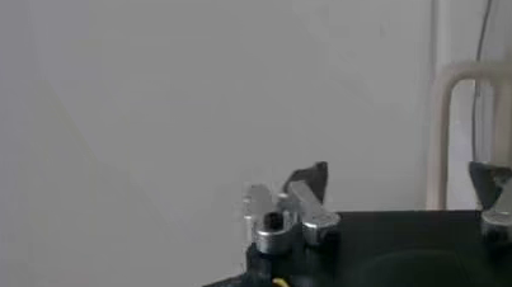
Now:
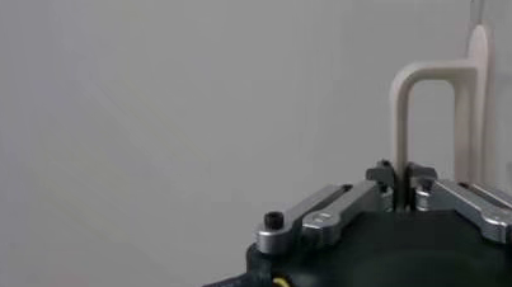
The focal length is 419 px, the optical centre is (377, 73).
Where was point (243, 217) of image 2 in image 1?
[20, 87]
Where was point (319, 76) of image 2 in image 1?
out of view
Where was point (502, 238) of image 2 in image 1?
on the gripper
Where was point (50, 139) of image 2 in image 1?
out of view
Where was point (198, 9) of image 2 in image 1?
out of view
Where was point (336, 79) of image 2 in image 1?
out of view
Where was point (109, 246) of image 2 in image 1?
out of view
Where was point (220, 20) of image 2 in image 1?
out of view
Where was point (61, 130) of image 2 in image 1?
out of view
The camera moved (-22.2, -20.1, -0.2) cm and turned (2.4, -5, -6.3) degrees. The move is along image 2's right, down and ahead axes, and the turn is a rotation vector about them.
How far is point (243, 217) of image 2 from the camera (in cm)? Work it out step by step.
In image 1: (20, 87)
Lens distortion: too large to triangulate
Depth ≈ 55.8 cm
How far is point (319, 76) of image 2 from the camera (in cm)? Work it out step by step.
In image 1: out of view, so can't triangulate
Depth ≈ 53.6 cm
